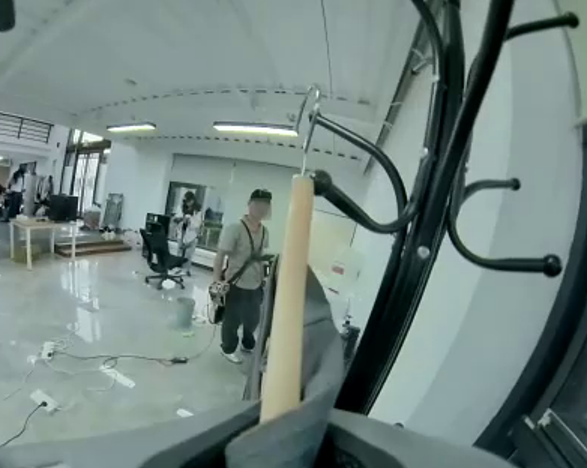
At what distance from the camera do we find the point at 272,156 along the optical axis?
4188 millimetres

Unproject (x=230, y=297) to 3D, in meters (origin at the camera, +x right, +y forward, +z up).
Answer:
(-0.525, 1.778, -0.519)

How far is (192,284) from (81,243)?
2.62 m

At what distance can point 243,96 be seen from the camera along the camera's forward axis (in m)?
2.72

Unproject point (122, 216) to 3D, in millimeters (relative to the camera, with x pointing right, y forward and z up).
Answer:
(-3875, 4498, 558)

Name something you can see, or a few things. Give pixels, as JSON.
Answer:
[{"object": "metal hook", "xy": [311, 111]}]

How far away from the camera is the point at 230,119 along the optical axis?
3330mm

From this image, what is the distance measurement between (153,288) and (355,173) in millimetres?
3758

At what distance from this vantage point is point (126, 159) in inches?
176.00

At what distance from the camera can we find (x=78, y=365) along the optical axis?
1133 mm

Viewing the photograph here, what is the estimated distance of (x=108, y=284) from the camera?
8.695 ft

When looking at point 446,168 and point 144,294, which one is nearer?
point 446,168

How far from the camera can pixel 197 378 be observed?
1.47 metres

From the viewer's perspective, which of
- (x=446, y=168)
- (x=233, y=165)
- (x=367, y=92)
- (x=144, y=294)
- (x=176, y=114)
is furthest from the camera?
(x=233, y=165)

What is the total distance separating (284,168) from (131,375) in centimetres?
384.9

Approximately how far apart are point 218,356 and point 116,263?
10.384ft

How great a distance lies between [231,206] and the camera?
4294 mm

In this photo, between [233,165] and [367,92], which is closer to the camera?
[367,92]
